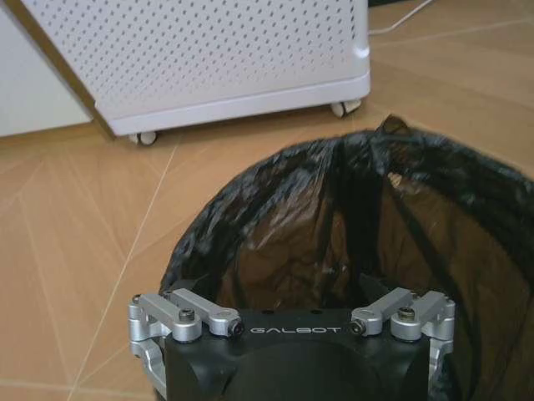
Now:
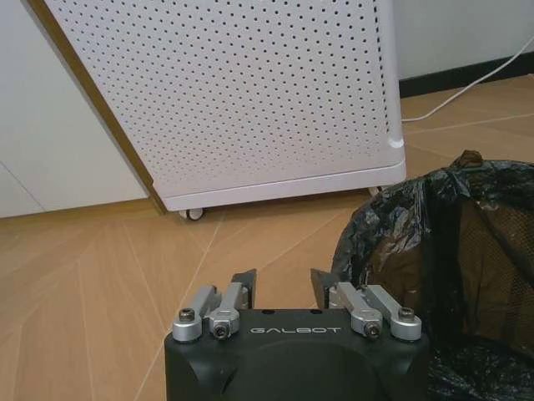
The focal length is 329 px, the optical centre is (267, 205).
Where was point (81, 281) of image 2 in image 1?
[26, 215]
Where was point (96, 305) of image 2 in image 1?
[47, 238]
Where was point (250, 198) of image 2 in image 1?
[206, 118]
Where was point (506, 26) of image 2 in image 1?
out of view
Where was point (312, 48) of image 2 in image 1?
out of view
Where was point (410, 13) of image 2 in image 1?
out of view
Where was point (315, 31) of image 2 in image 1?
out of view
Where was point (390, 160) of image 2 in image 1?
[353, 72]
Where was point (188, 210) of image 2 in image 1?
[139, 135]
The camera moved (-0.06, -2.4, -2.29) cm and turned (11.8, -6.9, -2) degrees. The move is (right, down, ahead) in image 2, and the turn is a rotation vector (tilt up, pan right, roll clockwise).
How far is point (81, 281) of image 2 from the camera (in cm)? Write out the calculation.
Match in image 1: (26, 215)
Lens distortion: small
With the camera's turn undone = (26, 215) rotated by (-11.8, 6.9, 2) degrees = (76, 273)
Disparity in y = 273 - 281 = -8 px, too small to triangulate
Estimated depth: about 80.0 cm
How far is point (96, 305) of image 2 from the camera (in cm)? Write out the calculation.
Match in image 1: (47, 238)
Lens distortion: small
With the camera's turn undone = (47, 238) rotated by (-11.8, 6.9, 2) degrees = (91, 297)
Disparity in y = 297 - 305 = -8 px, too small to triangulate
Estimated depth: about 71.8 cm
